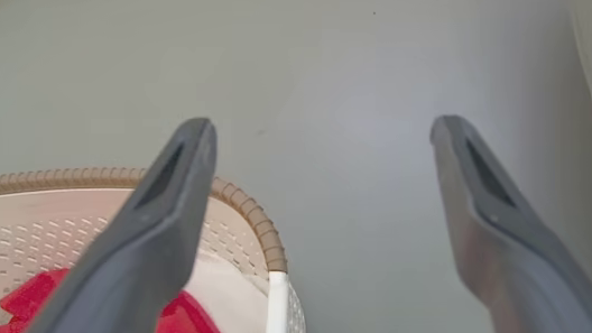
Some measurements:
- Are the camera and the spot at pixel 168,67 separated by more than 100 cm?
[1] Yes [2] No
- [2]
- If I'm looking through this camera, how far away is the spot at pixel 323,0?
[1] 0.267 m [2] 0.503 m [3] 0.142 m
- [2]
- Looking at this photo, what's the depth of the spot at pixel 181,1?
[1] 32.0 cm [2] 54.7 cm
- [2]
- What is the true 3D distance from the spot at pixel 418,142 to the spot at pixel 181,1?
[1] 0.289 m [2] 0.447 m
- [1]
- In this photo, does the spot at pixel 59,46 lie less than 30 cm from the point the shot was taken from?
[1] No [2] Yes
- [1]
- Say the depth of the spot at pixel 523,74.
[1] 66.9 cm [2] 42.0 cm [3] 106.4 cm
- [2]
